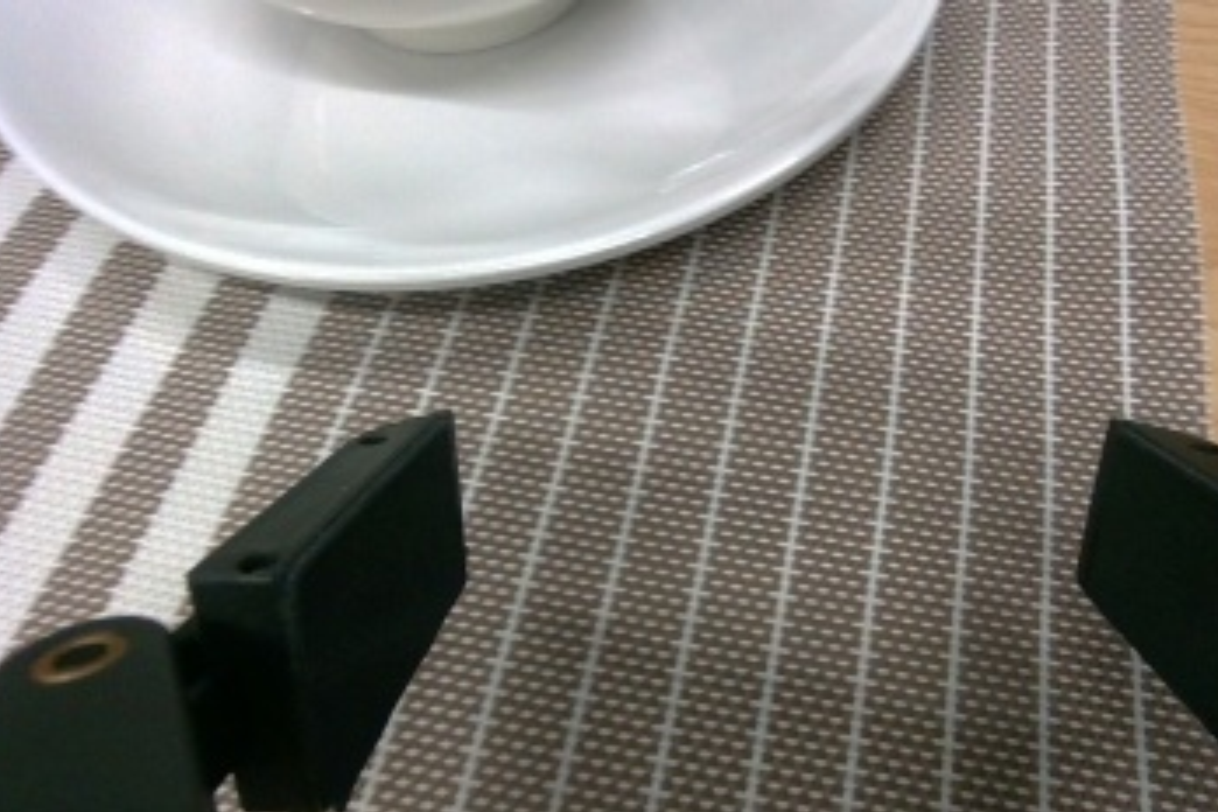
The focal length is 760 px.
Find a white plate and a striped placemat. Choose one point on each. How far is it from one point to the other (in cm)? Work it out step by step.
White plate: pixel (481, 173), depth ≈ 14.6 cm
Striped placemat: pixel (796, 579), depth ≈ 11.4 cm
Offset across the image ≈ 9.1 cm
Depth offset = 14.6 − 11.4 = 3.2 cm
Straight-line distance = √(offset across the image² + depth offset²) = √(9.1² + 3.2²) = 9.6 cm
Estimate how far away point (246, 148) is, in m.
0.148
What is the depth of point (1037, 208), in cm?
14.3
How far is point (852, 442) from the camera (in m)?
0.123
